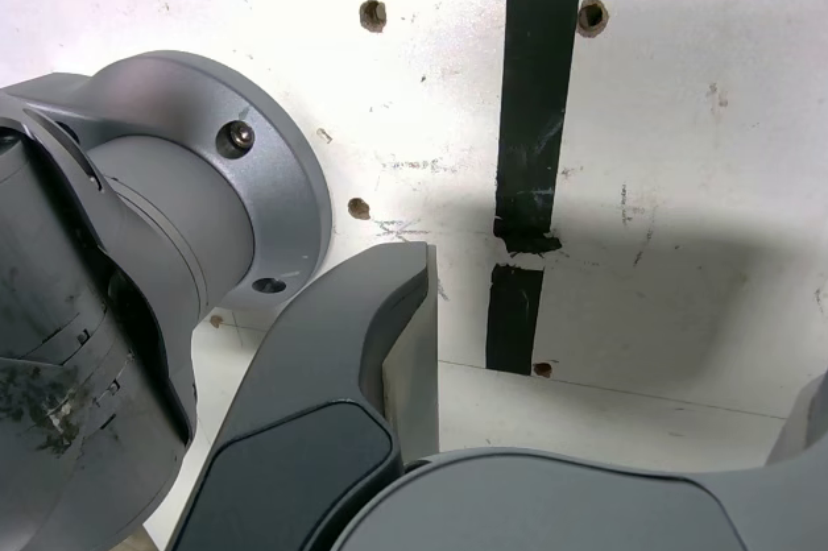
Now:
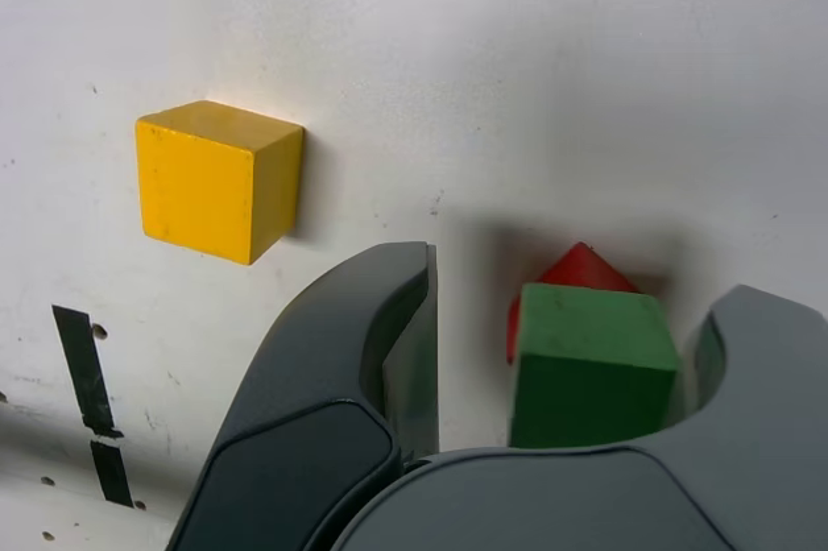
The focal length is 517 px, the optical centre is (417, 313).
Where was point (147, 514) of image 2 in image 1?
[546, 384]
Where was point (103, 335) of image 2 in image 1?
[594, 25]
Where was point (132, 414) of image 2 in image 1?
[595, 198]
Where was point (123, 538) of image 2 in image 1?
[492, 426]
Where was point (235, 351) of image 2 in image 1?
out of view
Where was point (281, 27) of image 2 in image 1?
out of view
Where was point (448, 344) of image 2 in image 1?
out of view
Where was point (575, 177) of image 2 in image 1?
out of view
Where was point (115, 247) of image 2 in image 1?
out of view
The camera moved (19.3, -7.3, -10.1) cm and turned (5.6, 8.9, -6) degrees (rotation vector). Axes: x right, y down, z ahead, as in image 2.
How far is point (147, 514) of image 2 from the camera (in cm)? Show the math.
Same point in image 1: (546, 384)
Lens distortion: small
With the camera's turn undone = (546, 384) rotated by (-5.6, -8.9, 6) degrees = (454, 443)
Shift in x = 454 - 147 = 307 px
Pixels from centre = 454 - 417 = 37 px
Depth = (focal length * move right - pixels from centre * move ahead) / shift = (517 * 19.3 - 37 * (-10.1)) / 307 = (9978.1 - (-373.7)) / 307 = 10351.8 / 307 = 33.7 cm
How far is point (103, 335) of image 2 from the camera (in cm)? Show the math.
Same point in image 1: (594, 25)
Lens distortion: small
With the camera's turn undone = (594, 25) rotated by (-5.6, -8.9, 6) degrees = (526, 112)
Shift in x = 526 - 103 = 423 px
Pixels from centre = 526 - 417 = 109 px
Depth = (focal length * move right - pixels from centre * move ahead) / shift = (517 * 19.3 - 109 * (-10.1)) / 423 = (9978.1 - (-1100.9)) / 423 = 11079 / 423 = 26.2 cm
